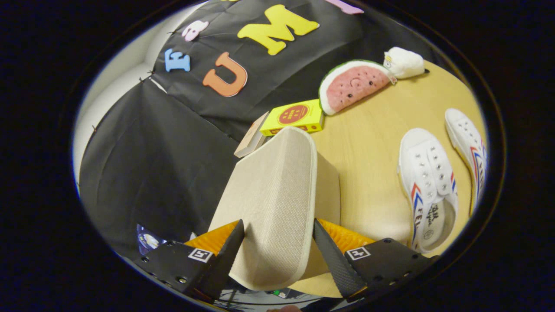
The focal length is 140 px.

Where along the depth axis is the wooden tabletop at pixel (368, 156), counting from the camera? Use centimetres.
27.1

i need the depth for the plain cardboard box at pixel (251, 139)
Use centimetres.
58.8

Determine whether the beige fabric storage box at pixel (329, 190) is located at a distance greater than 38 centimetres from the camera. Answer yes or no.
no

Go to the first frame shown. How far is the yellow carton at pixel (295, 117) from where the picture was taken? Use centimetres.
51.5

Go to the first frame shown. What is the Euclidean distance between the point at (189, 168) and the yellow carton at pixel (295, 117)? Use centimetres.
88.7

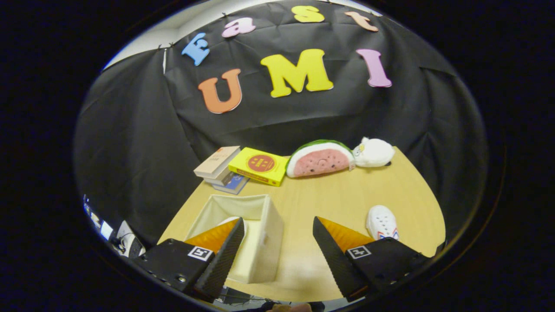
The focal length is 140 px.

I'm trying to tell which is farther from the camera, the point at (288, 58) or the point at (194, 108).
point at (194, 108)

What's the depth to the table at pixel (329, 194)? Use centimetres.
48.0

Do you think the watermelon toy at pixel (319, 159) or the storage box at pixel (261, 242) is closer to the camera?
storage box

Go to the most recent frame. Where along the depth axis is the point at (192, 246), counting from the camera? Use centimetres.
6.6

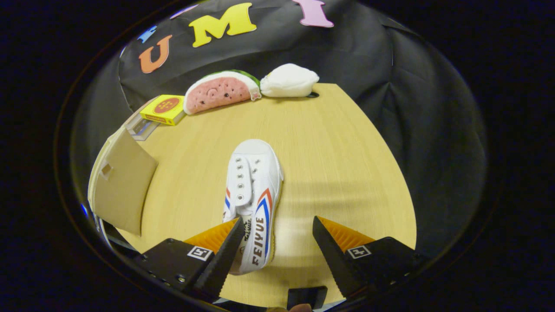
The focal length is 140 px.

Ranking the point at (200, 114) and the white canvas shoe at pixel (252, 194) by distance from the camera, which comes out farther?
point at (200, 114)

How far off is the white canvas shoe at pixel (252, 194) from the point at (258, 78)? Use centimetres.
70.2

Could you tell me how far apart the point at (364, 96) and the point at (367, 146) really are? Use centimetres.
66.2

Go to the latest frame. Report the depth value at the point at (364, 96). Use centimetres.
65.7

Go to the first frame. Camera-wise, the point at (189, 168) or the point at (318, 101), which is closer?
point at (318, 101)

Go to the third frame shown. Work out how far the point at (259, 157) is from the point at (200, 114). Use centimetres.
40.0

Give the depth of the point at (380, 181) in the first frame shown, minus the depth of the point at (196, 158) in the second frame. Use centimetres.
-79.5

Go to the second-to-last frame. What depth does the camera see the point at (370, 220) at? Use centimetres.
30.3

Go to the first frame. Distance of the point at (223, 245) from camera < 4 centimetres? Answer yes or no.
no

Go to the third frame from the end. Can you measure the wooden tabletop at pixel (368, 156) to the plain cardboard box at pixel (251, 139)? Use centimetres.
46.2

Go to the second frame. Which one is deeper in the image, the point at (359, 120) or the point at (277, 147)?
point at (277, 147)

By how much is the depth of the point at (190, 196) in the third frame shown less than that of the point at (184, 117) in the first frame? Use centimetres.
68.5

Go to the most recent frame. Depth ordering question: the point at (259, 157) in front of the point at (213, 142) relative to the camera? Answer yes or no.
yes

